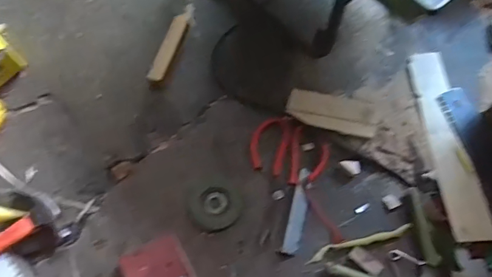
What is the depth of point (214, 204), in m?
0.574
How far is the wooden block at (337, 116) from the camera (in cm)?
60.8
